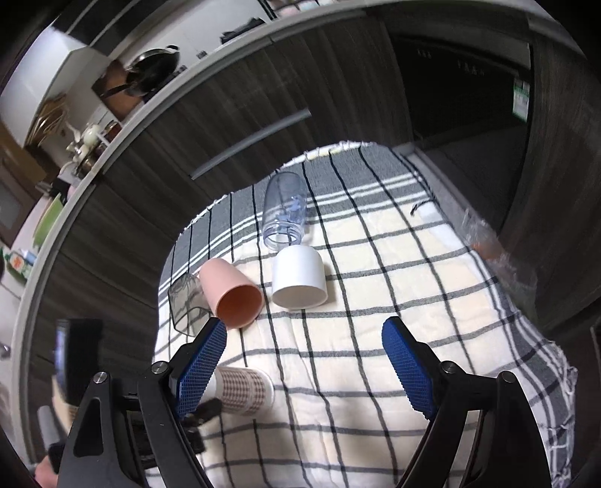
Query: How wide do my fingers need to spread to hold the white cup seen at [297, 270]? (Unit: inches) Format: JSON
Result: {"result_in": 2.5}
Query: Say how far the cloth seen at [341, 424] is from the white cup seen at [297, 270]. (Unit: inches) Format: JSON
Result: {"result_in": 7.3}
